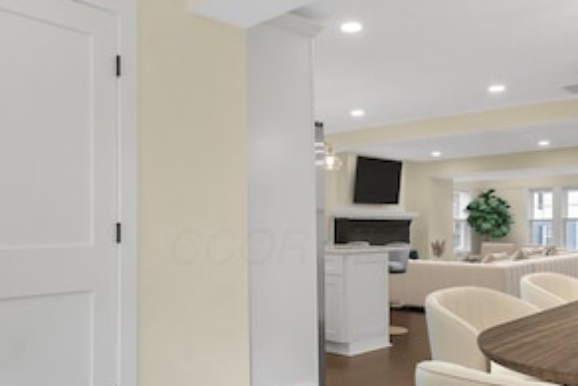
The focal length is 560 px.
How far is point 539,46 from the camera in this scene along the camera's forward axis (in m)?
4.59

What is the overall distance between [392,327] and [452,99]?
270 cm

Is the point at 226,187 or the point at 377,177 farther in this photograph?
the point at 377,177

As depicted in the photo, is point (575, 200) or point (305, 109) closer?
point (305, 109)

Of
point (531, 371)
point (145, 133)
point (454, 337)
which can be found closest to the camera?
point (531, 371)

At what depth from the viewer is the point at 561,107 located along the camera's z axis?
656 centimetres

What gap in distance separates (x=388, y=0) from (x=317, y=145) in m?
1.02

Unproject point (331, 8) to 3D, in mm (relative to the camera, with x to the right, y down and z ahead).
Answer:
(287, -1202, 3854)

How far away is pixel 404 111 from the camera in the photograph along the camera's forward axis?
7.22 metres

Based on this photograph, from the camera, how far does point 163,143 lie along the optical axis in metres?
2.76

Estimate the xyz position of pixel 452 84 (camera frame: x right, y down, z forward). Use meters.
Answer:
(1.68, -1.09, 5.85)

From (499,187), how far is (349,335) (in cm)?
809

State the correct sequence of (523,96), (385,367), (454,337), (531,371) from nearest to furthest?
(531,371) → (454,337) → (385,367) → (523,96)

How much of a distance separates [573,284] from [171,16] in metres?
2.79

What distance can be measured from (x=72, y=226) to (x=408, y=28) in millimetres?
2887

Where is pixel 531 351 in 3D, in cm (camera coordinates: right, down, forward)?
(73, 48, 164)

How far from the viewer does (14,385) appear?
7.18ft

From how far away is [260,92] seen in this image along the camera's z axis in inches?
138

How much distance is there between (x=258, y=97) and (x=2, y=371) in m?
2.06

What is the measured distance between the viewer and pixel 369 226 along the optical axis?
976 cm

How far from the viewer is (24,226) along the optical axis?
2269 mm

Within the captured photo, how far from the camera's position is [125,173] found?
259 centimetres

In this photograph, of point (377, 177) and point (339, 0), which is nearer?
point (339, 0)
